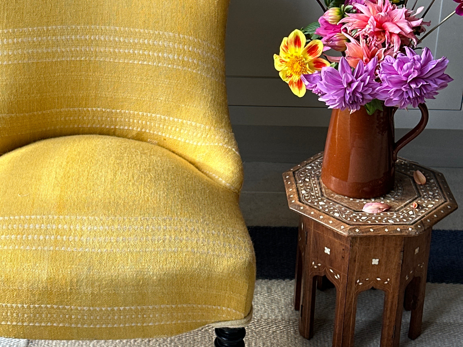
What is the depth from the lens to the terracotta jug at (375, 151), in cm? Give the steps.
Edges: (328, 126), (425, 126)
True span across the view ≈ 19.1 cm
Span in pixels = 425 − 328 = 97 px
Focal length ≈ 750 px
Distance = focal length × true span ÷ span in pixels = 750 × 19.1 ÷ 97 = 147.7 cm
